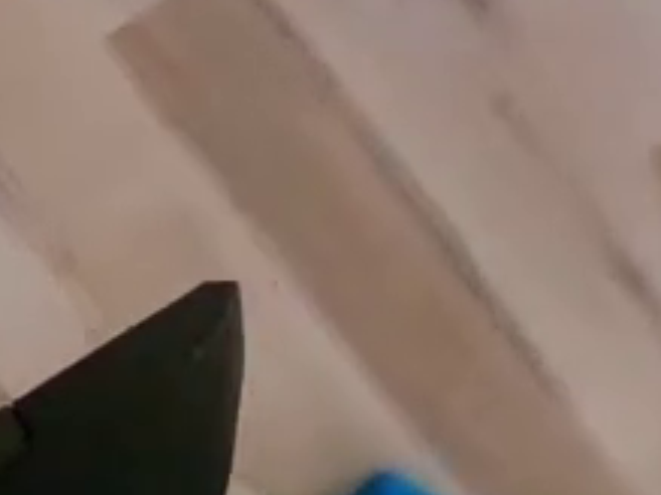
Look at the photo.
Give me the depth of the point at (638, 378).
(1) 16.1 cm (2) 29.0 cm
(2)

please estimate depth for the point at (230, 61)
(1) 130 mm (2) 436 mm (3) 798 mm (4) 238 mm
(4)

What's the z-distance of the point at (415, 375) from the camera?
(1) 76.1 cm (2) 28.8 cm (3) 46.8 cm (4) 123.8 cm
(2)

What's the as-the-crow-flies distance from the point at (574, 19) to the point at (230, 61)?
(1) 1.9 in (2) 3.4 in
(2)

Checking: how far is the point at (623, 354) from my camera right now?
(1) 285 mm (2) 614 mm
(1)

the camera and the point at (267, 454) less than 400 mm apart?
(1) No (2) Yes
(2)

